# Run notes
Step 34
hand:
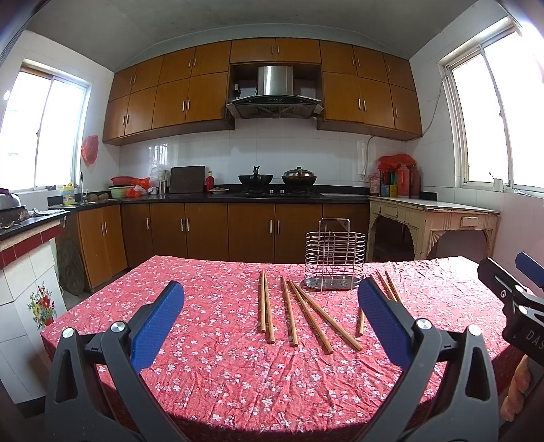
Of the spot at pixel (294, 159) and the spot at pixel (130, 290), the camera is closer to the spot at pixel (130, 290).
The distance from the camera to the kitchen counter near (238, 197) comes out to 1.64 m.
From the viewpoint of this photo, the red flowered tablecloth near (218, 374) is 0.21 m away.
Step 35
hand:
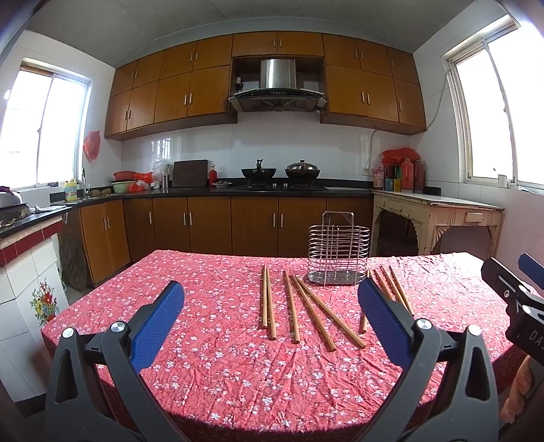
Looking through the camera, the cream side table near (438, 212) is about 0.78 m away.
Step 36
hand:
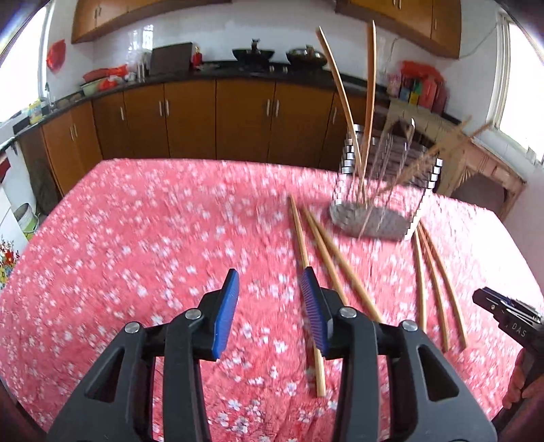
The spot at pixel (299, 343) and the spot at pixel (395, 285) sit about 0.14 m from each other.
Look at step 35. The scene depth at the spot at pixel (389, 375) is 0.19 m.
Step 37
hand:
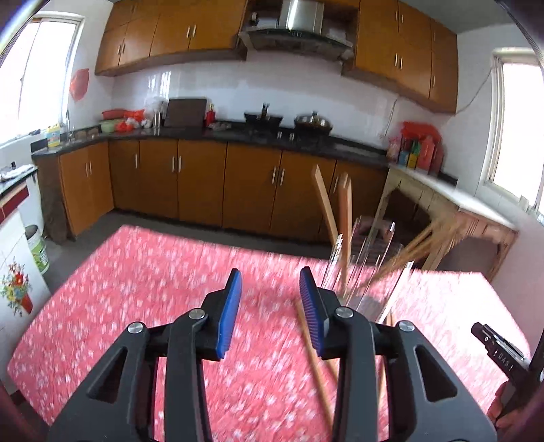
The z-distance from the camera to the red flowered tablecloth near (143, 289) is 0.31 m.
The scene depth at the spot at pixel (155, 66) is 1.44 m.
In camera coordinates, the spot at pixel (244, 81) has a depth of 1.59 m.
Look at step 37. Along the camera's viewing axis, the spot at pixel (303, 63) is 1.49 m out.
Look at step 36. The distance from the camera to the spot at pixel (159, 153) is 1.41 m.
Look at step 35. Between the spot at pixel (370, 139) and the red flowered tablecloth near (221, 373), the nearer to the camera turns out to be the red flowered tablecloth near (221, 373).
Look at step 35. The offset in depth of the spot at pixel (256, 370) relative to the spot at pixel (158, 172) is -1.89 m.
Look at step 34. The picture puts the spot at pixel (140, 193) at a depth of 2.01 m.
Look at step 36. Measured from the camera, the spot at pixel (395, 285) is 0.21 m away.
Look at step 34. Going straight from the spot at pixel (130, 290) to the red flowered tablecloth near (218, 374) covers 0.32 m.
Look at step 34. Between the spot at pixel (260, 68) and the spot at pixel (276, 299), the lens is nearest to the spot at pixel (276, 299).
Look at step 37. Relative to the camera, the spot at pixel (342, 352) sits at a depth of 0.06 m.
